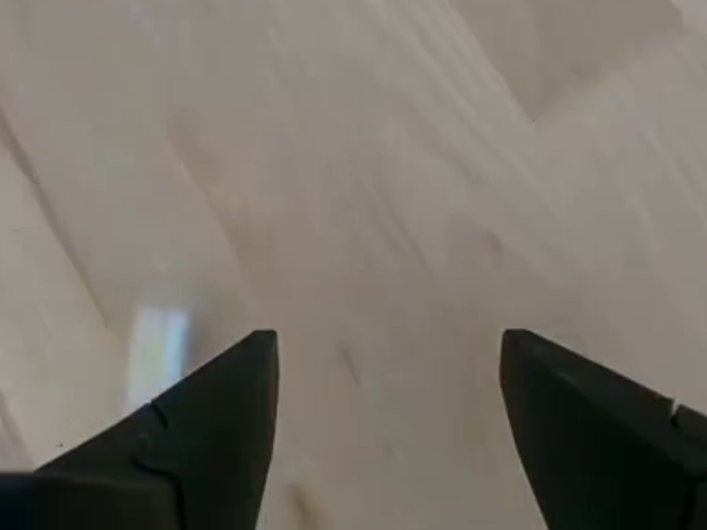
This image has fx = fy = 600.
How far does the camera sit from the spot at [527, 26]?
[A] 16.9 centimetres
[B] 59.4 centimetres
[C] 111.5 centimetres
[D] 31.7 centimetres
[A] 16.9 centimetres
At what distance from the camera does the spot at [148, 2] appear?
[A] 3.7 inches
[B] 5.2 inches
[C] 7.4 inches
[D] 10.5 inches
[C] 7.4 inches
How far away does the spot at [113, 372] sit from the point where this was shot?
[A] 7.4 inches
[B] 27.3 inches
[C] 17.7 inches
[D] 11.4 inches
[A] 7.4 inches
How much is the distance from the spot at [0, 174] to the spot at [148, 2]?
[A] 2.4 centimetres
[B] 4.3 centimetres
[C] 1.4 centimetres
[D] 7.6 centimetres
[D] 7.6 centimetres
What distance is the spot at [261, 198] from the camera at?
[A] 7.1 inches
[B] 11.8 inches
[A] 7.1 inches
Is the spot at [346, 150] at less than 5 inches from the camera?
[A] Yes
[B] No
[B] No
